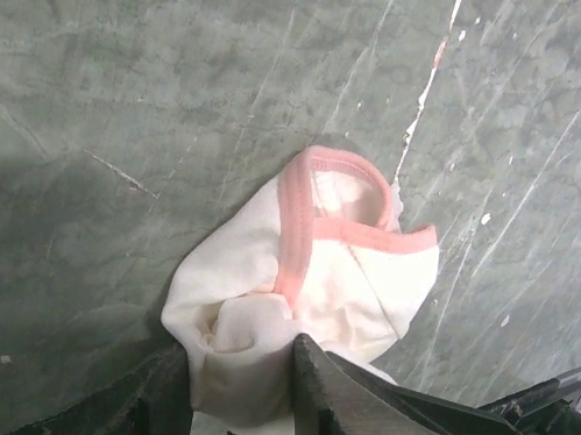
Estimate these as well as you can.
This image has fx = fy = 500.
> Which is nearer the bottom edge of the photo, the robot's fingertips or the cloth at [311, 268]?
the robot's fingertips
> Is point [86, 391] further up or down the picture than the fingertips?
down
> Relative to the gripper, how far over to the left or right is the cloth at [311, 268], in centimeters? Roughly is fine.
2 centimeters right
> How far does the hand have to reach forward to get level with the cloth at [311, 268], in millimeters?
23 millimeters
